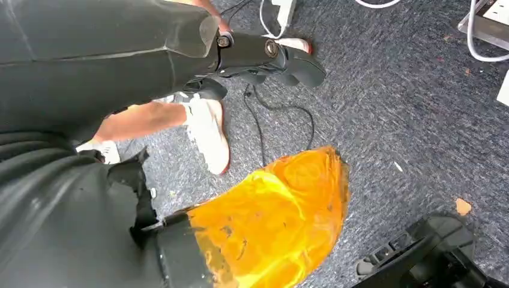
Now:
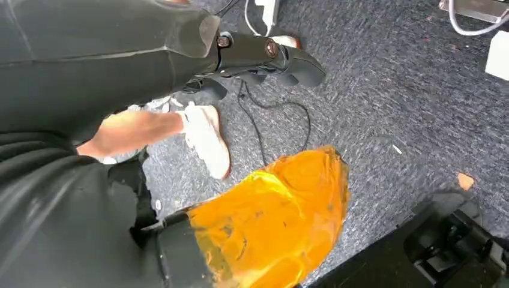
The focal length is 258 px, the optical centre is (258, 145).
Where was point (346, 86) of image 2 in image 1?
[354, 96]
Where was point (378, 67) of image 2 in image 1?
[388, 82]
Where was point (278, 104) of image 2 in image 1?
[284, 107]
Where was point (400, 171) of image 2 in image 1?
[398, 189]
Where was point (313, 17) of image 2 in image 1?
[328, 22]
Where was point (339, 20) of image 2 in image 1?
[354, 29]
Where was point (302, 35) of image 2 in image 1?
[316, 40]
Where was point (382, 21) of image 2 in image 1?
[398, 36]
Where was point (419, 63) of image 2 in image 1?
[430, 83]
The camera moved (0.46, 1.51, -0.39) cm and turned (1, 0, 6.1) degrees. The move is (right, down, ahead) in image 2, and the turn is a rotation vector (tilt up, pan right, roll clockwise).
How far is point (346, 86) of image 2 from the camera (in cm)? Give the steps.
In image 1: (354, 96)
Lens distortion: small
With the camera's turn undone = (354, 96) rotated by (-1, 0, -6.1) degrees = (348, 91)
Shift in y = 91 - 86 = 5 px, too small to triangulate
Depth ≈ 63.1 cm
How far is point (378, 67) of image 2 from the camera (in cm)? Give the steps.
In image 1: (388, 82)
Lens distortion: small
With the camera's turn undone = (388, 82) rotated by (-1, 0, -6.1) degrees = (380, 73)
Shift in y = 73 - 67 = 6 px, too small to triangulate
Depth ≈ 58.4 cm
